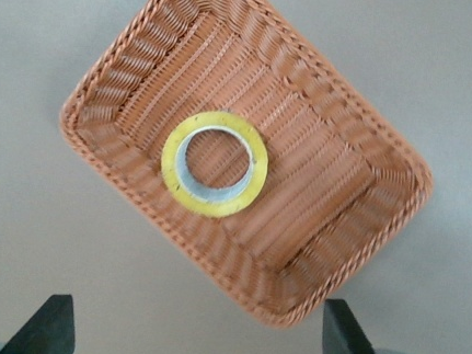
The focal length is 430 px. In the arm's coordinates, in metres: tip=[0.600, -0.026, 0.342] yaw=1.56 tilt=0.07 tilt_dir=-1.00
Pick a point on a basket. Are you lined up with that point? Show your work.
Basket: at (135, 37)
Going straight down, the gripper lands at: (234, 177)
Error right in the image ≈ -0.095 m
Error up in the image ≈ 0.155 m
Image right, in the arm's axes = (cos(yaw), sin(yaw)) = (cos(1.56), sin(1.56)) = (0.011, 1.000)
Image up, in the arm's axes = (-sin(yaw), cos(yaw)) = (-1.000, 0.011)
Move = error right × image right + error up × image up = -0.095 × (0.011, 1.000) + 0.155 × (-1.000, 0.011) = (-0.156, -0.093) m
Goal = tip + move = (0.600, -0.026) + (-0.156, -0.093) = (0.444, -0.119) m
Length of the move = √((-0.156)² + (-0.093)²) = 0.182 m
Lined up (within 0.02 m)? 0.182 ≥ 0.02, so no
